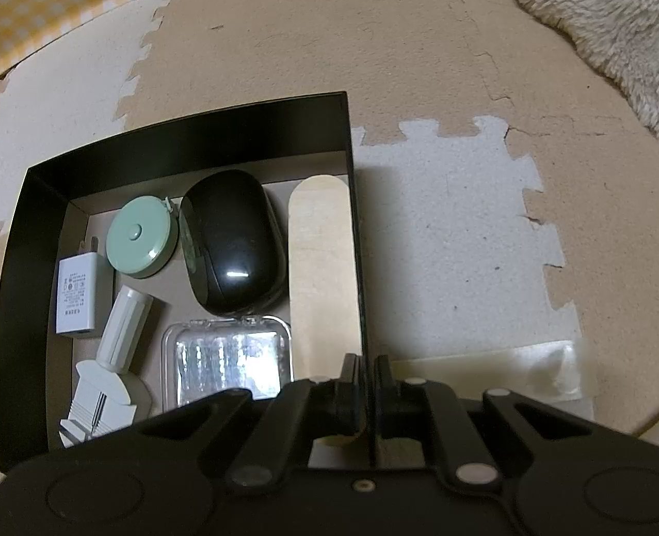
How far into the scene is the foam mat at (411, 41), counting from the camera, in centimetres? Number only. 25.0
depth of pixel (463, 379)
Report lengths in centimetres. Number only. 17.5
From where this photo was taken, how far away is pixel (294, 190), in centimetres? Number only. 20.2
